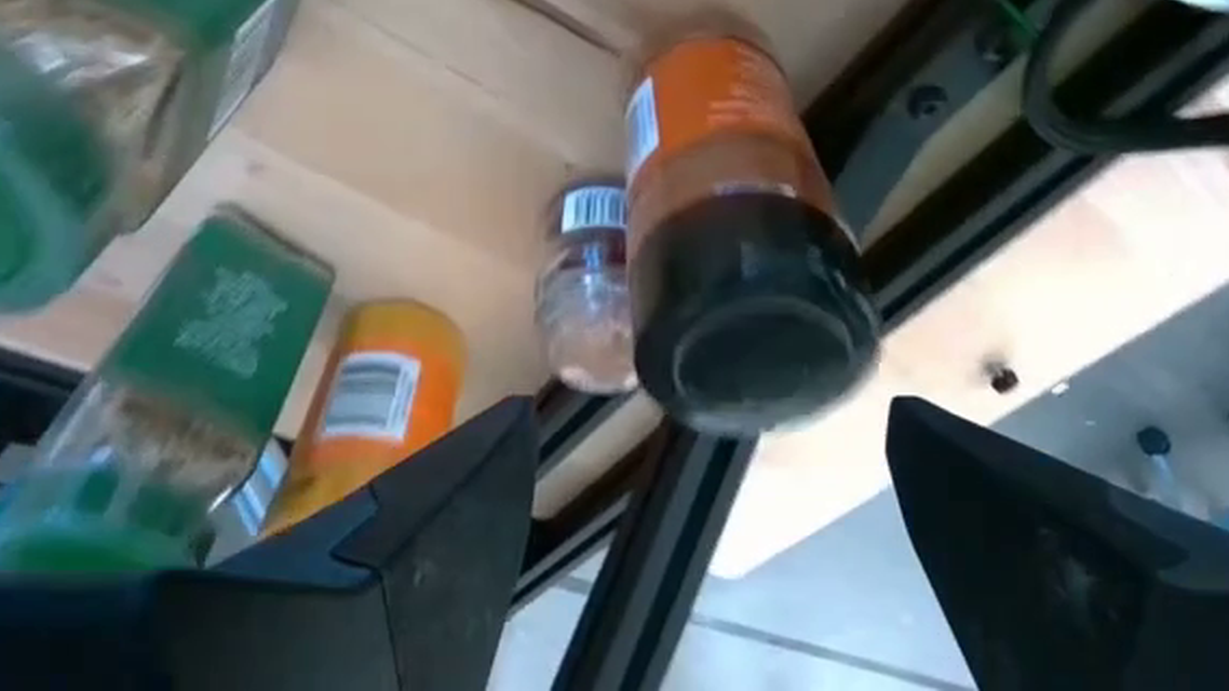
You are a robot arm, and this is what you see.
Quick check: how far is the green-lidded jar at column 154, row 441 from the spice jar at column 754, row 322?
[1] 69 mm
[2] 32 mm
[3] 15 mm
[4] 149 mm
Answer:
[4]
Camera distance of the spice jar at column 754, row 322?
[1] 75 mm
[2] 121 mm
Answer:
[2]
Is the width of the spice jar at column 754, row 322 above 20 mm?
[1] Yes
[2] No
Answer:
[1]
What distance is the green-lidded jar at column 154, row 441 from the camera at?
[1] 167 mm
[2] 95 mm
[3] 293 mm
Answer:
[1]
